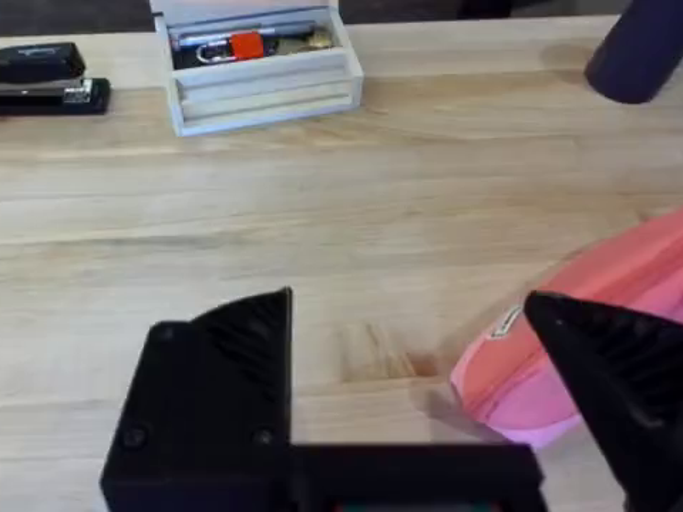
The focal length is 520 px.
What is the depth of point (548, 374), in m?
0.31
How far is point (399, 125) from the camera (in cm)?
51.0
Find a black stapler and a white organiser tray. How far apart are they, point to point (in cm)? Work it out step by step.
Black stapler: at (7, 77), depth ≈ 48.1 cm
White organiser tray: at (258, 64), depth ≈ 49.3 cm
Difference in the image plane ≈ 23.2 cm
Depth difference = 49.3 - 48.1 = 1.2 cm
Straight-line distance = √(difference in the image plane² + depth difference²) = √(23.2² + 1.2²) = 23.2 cm
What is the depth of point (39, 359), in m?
0.39
